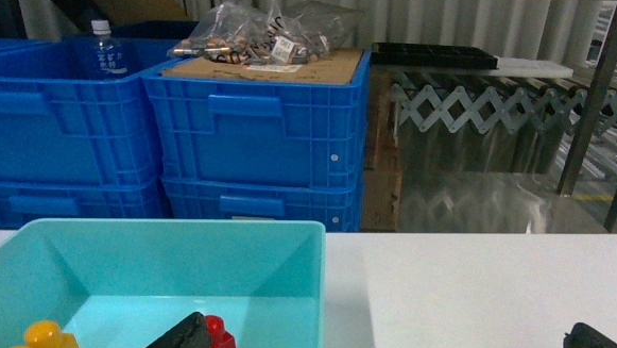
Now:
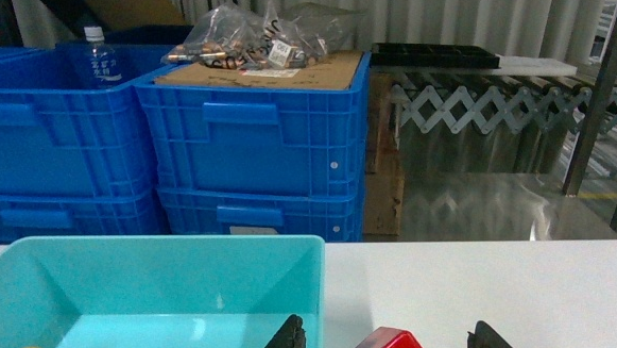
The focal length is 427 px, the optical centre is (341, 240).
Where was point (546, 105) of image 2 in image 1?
[542, 107]
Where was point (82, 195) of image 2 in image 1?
[89, 183]
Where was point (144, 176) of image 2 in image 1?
[150, 165]
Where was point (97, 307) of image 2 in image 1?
[105, 287]
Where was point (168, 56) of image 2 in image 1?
[173, 50]
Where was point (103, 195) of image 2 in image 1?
[109, 183]
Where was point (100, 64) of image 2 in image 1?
[106, 57]
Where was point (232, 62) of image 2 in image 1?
[236, 57]
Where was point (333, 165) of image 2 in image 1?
[334, 157]
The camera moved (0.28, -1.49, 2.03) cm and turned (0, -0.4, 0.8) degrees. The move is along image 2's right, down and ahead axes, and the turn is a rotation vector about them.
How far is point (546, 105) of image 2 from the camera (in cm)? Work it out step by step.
Match in image 1: (542, 107)
Lens distortion: small
With the camera's turn undone = (542, 107) rotated by (0, 0.4, -0.8) degrees = (544, 104)
Disparity in x = 544 − 546 = -2 px, too small to triangulate
Estimated depth ≈ 148.1 cm
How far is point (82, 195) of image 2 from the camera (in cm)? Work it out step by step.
Match in image 1: (89, 183)
Lens distortion: small
With the camera's turn undone = (89, 183) rotated by (0, 0.4, -0.8) degrees = (92, 187)
Disparity in x = 92 − 82 = 10 px
Pixels from centre = 92 − 341 = -249 px
Depth = (focal length × move right − pixels from centre × move ahead) ÷ disparity = (427 × 0.28 − (-249) × 2.03) ÷ 10 = (119.56 − (-505.47)) ÷ 10 = 625.03 ÷ 10 = 62.5 cm
